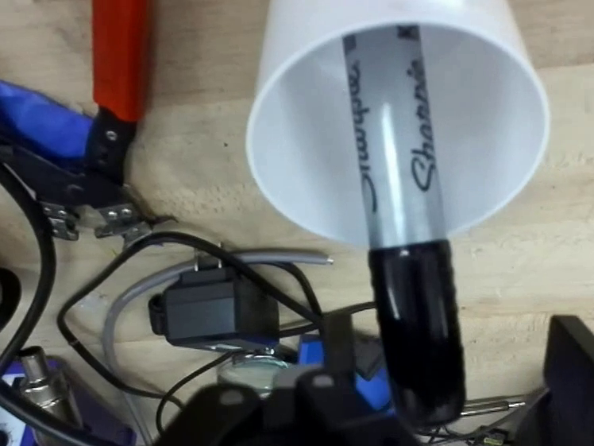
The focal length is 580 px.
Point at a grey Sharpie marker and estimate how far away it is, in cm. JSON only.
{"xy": [387, 78], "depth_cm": 13.6}
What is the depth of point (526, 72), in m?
0.124
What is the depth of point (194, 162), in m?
0.255
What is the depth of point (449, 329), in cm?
16.1
